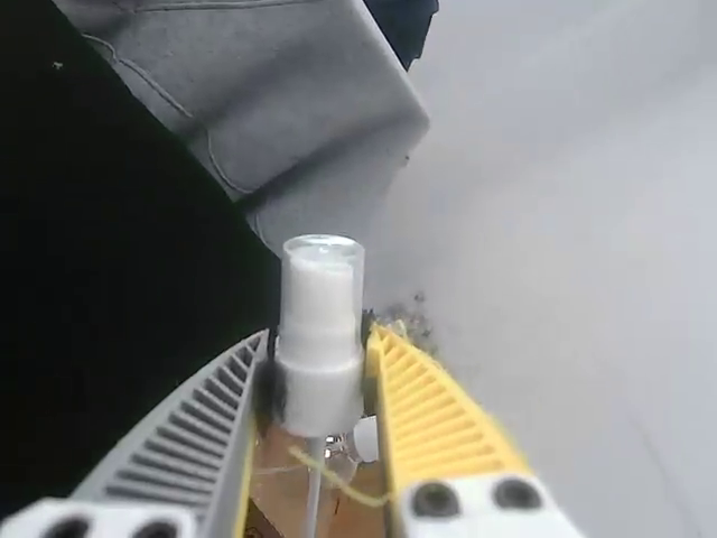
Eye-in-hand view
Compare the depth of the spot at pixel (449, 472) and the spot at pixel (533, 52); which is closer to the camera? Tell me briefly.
The spot at pixel (449, 472), I think.
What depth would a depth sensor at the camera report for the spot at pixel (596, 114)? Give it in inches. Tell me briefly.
I'd say 55.8in.
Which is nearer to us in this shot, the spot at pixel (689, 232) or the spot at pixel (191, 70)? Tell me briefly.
The spot at pixel (191, 70) is closer.
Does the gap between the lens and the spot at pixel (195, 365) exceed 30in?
Nope
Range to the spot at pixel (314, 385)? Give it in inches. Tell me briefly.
Somewhere near 4.7in.
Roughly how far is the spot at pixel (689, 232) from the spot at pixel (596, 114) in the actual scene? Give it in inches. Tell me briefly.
It comes to 21.3in.
